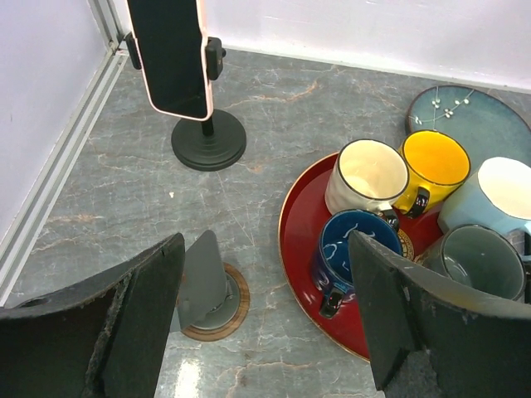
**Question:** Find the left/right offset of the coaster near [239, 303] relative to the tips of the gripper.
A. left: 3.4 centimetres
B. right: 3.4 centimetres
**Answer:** A. left: 3.4 centimetres

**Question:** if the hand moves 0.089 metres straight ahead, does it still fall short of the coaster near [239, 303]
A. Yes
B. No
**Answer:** B. No

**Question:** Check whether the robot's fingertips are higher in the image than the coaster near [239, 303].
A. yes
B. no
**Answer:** A. yes

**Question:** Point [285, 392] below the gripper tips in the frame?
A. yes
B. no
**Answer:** A. yes

